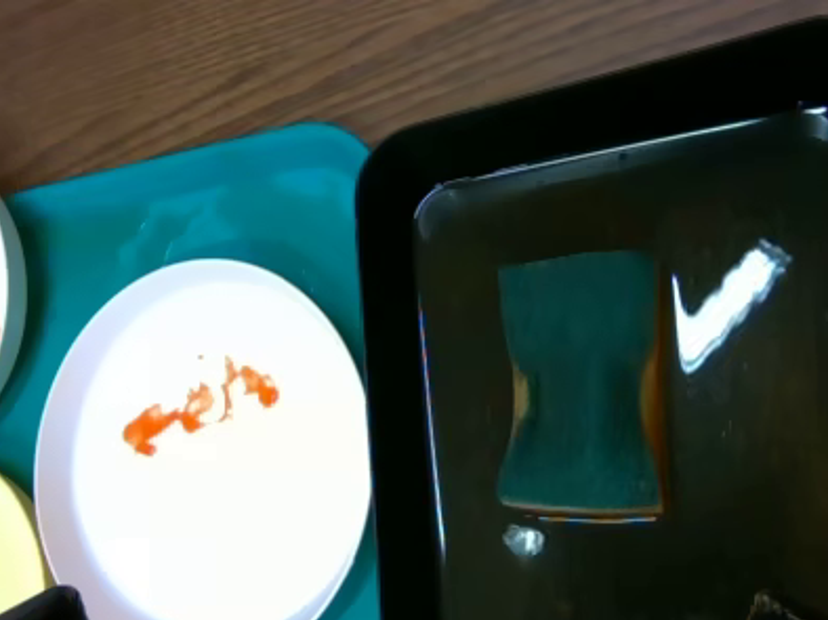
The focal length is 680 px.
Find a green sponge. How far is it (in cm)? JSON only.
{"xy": [583, 387], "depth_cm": 24.6}
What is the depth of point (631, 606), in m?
0.248
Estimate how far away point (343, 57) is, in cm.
32.9
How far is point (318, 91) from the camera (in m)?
0.332
